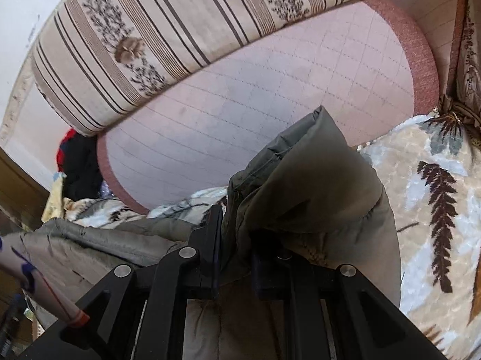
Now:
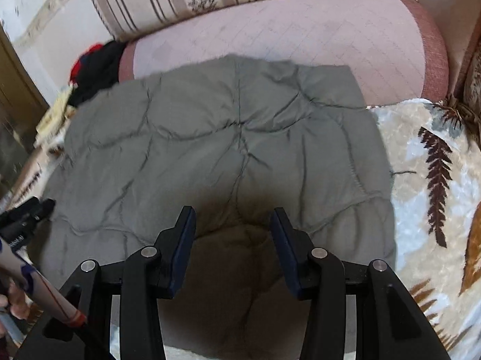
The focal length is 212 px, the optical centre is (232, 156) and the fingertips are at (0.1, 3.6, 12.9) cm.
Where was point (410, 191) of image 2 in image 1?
[412, 247]
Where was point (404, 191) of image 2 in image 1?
[406, 249]
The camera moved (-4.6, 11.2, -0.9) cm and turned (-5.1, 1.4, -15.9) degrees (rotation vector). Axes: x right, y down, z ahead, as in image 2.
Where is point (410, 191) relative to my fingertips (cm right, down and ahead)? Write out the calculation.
In image 1: (412, 247)
Lens distortion: too large to triangulate
Estimated depth ≈ 20.1 cm
Right of the camera ≈ 23.3 cm
Down from the camera ≈ 4.6 cm
From the fingertips = (right, down, depth) − fingertips = (23.3, 4.6, 20.1) − (0.1, 3.6, 12.9) = (23.2, 1.0, 7.2) cm
Between the fingers? no
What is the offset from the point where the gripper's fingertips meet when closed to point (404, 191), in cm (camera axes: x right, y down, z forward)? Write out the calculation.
In image 1: (406, 249)
Lens distortion: too large to triangulate
Estimated depth ≈ 20.5 cm
Right of the camera ≈ 22.4 cm
Down from the camera ≈ 4.6 cm
From the fingertips = (right, down, depth) − fingertips = (22.4, 4.6, 20.5) − (0.1, 3.6, 12.9) = (22.3, 1.0, 7.6) cm
Between the fingers? no
